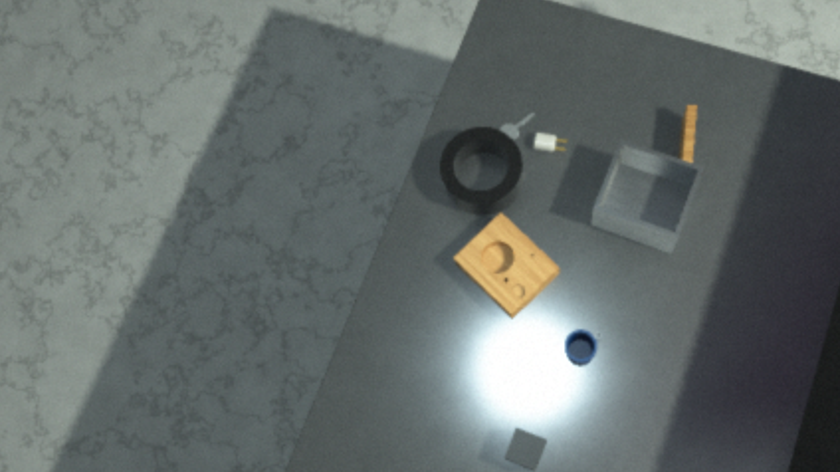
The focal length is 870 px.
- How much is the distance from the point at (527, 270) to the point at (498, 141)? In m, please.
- Roughly 0.187 m.
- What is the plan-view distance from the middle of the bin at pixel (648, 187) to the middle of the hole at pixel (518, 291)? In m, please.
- Roughly 0.217 m.
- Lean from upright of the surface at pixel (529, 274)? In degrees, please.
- Roughly 89 deg.
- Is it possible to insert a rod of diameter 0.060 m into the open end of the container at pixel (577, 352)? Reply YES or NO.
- NO.
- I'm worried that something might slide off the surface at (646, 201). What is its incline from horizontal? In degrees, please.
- Roughly 0 deg.
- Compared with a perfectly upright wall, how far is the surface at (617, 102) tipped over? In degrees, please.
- Roughly 90 deg.
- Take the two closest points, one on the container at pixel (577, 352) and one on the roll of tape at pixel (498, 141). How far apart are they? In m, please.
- Roughly 0.207 m.
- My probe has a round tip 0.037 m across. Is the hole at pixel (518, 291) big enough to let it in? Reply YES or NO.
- NO.
